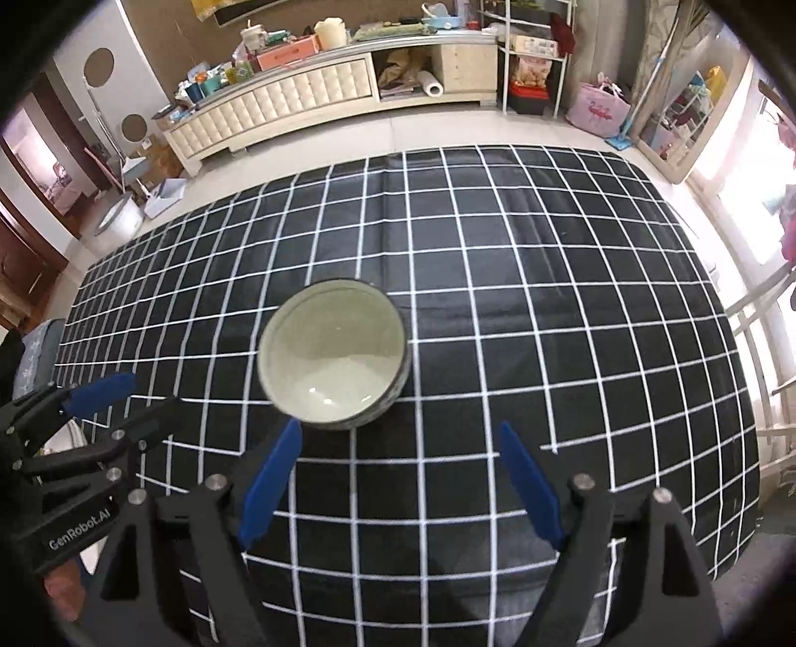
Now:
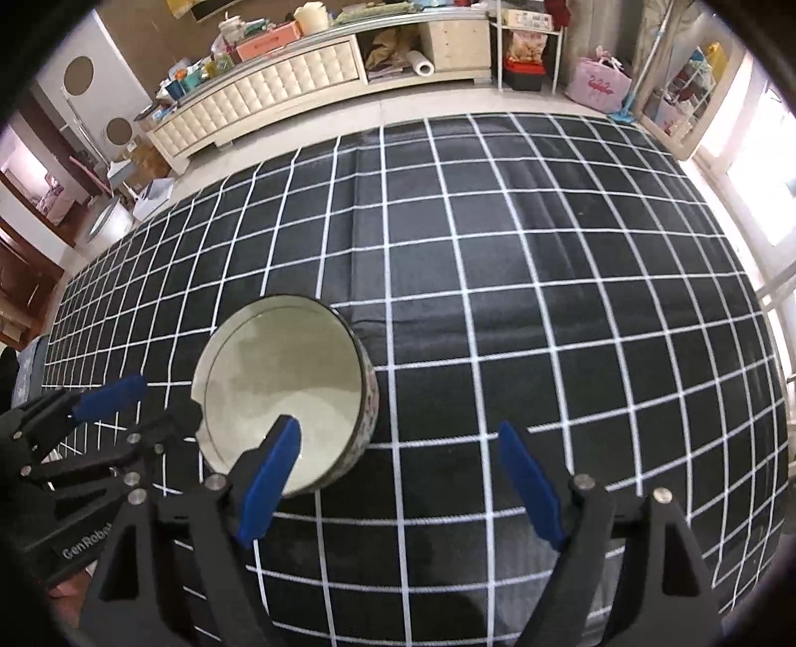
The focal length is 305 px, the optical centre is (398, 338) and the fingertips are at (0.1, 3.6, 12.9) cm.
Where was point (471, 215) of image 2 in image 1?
[475, 231]
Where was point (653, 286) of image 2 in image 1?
[620, 290]
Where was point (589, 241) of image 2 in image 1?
[569, 254]
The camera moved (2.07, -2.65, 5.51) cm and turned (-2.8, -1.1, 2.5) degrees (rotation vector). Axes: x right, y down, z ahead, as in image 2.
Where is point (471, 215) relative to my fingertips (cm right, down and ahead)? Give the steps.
Match in image 1: (475, 231)
Lens distortion: small
With the camera's turn undone = (475, 231) rotated by (2.8, 1.1, -2.5) degrees = (478, 210)
Disparity in x = 478 - 471 = 7 px, too small to triangulate
Estimated depth ≈ 20.9 cm
Right of the camera ≈ 5.4 cm
Down from the camera ≈ -9.2 cm
From the fingertips = (right, down, depth) - fingertips = (5.4, -9.2, 20.9) - (0.1, 3.6, 12.9) = (5.3, -12.8, 8.0) cm
Would the fingertips close on that exact spot? no
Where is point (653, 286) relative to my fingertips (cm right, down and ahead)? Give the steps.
Match in image 1: (620, 290)
Lens distortion: too large to triangulate
Estimated depth ≈ 16.5 cm
Right of the camera ≈ 19.1 cm
Down from the camera ≈ -3.8 cm
From the fingertips = (right, down, depth) - fingertips = (19.1, -3.8, 16.5) - (0.1, 3.6, 12.9) = (19.0, -7.4, 3.6) cm
Would the fingertips close on that exact spot? no
